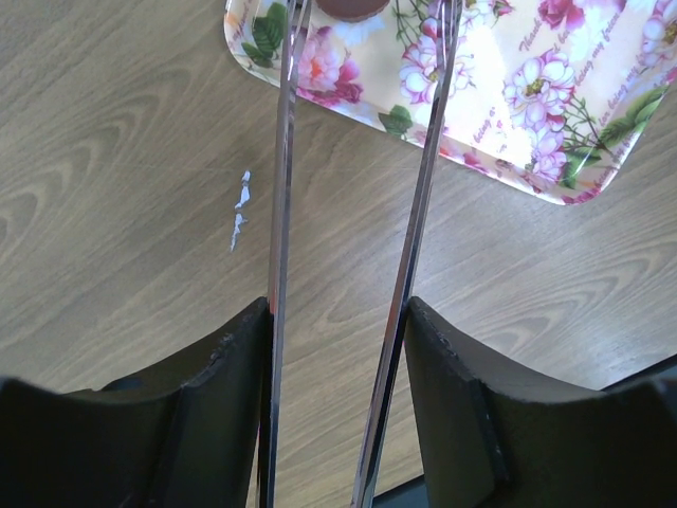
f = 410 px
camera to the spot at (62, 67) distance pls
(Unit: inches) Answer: Looks like 8.6 in.
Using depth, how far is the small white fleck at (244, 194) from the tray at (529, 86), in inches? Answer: Best guess: 6.5 in.
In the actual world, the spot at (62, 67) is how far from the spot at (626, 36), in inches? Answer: About 11.5 in apart.
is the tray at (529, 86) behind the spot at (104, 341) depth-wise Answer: no
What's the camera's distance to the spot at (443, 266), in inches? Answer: 9.8 in.
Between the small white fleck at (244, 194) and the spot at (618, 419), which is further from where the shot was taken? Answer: The small white fleck at (244, 194).
